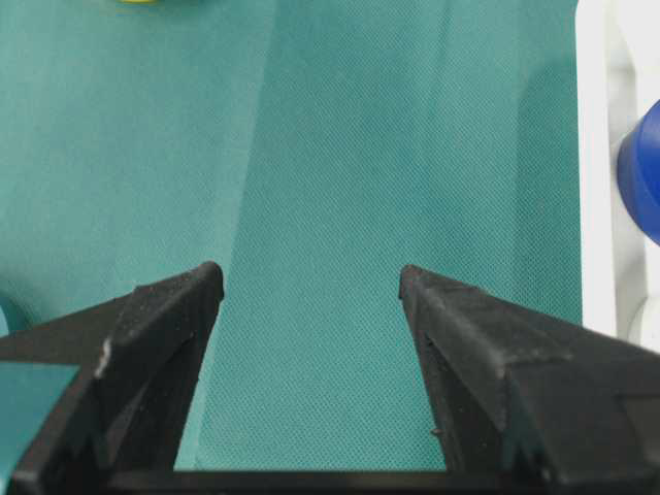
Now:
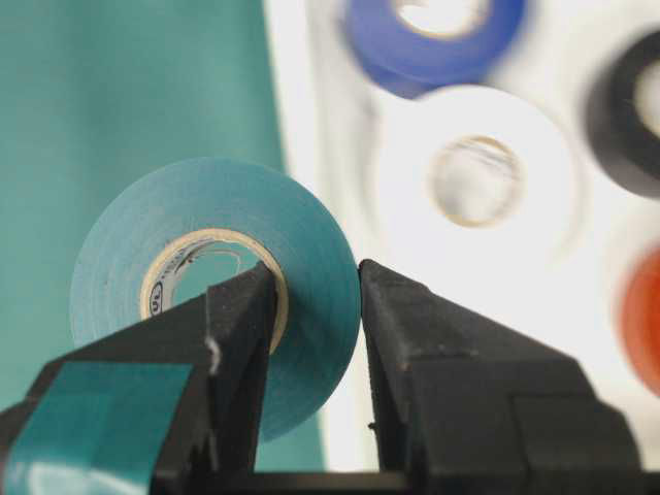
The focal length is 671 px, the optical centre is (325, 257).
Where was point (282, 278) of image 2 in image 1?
moved
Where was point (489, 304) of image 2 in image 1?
out of view
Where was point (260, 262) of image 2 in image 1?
moved
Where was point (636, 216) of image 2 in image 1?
out of view
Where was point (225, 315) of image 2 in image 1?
on the gripper
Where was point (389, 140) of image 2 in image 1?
[657, 295]
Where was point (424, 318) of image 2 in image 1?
on the gripper
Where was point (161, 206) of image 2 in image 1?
hidden
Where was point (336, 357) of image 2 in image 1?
moved
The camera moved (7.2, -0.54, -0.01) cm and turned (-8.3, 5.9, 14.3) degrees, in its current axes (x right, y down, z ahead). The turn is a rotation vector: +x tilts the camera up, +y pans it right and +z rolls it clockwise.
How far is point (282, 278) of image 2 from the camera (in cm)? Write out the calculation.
Match in image 1: it moved, so can't triangulate
Depth ≈ 15.6 cm
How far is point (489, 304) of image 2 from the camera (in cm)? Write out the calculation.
Match in image 1: out of view, so can't triangulate
Depth ≈ 26.5 cm
